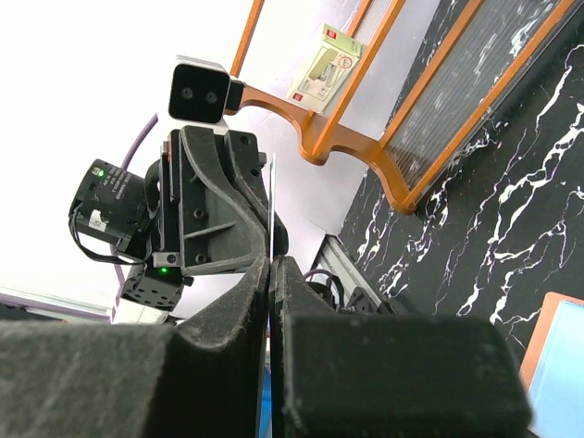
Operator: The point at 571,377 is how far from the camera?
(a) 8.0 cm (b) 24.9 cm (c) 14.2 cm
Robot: b
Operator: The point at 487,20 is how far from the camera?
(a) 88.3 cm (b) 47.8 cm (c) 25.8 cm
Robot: b
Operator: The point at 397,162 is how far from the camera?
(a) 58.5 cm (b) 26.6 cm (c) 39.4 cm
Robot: a
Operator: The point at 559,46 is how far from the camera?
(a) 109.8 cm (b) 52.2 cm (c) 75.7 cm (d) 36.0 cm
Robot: d
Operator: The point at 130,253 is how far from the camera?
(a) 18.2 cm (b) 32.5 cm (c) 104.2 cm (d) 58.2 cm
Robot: b
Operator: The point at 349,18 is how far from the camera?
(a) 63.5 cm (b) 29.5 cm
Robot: a
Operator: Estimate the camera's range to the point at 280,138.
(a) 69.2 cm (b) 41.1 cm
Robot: a
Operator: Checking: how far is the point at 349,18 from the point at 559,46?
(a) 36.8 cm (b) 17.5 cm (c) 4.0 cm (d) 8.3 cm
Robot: a
